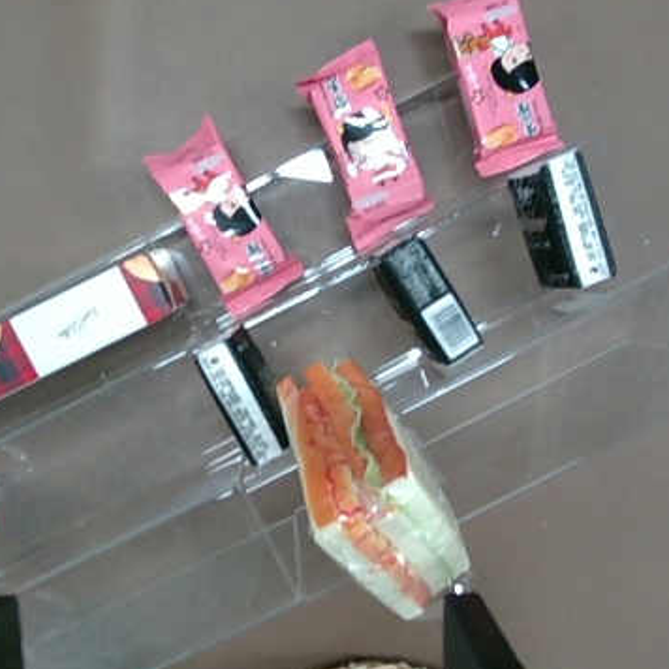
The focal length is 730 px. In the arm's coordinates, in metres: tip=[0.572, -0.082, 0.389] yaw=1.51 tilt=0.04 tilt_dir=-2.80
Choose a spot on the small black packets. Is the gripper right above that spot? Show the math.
Small black packets: pixel (427, 299)
Spot straight below the gripper: (277, 400)
Offset right in the picture ~ 0.085 m
Offset up in the picture ~ 0.056 m
Picture right, in the arm's axes = (cos(yaw), sin(yaw)) = (cos(1.51), sin(1.51)) = (0.061, 0.998)
Picture up, in the arm's axes = (-sin(yaw), cos(yaw)) = (-0.998, 0.061)
Move = offset right * picture right + offset up * picture up = 0.085 * (0.061, 0.998) + 0.056 * (-0.998, 0.061) = (-0.051, 0.088) m
New position = tip + move = (0.572, -0.082) + (-0.051, 0.088) = (0.521, 0.006) m
Length of the move = sqrt((-0.051)**2 + 0.088**2) = 0.102 m
Lined up (within 0.02 m)? 0.102 >= 0.02, so no
